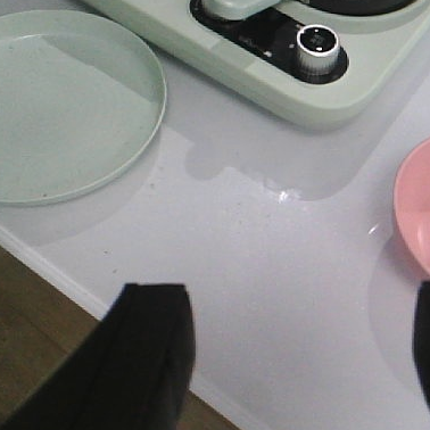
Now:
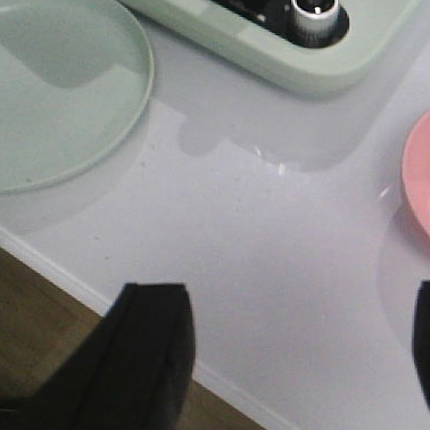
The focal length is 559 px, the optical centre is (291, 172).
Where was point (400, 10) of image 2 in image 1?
[396, 54]
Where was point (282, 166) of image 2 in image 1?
[282, 193]
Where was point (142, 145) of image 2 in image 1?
[151, 167]
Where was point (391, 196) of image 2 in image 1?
[383, 226]
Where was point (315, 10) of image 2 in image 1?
[317, 49]
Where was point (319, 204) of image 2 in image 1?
[315, 229]
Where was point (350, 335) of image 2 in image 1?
[341, 353]
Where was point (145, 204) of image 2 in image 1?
[151, 222]
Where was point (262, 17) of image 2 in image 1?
[268, 54]
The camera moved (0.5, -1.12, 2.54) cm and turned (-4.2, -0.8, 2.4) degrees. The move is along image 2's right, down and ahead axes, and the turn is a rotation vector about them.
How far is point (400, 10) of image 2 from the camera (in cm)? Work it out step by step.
In image 1: (396, 54)
Lens distortion: small
Corrected for the turn = (396, 54) rotated by (4.2, 0.8, -2.4) degrees = (400, 5)
Disparity in y = 5 - 10 = -5 px, too small to triangulate
Depth ~ 39.0 cm
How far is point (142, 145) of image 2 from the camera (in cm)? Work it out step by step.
In image 1: (151, 167)
Lens distortion: small
Corrected for the turn = (151, 167) rotated by (4.2, 0.8, -2.4) degrees = (158, 132)
Disparity in x = 158 - 142 = 16 px
Pixels from centre = 158 - 291 = -133 px
Depth = (focal length * move right - pixels from centre * move ahead) / disparity = (559 * 0.5 - (-133) * 2.54) / 16 = (279.5 - (-337.82)) / 16 = 617.32 / 16 = 38.6 cm
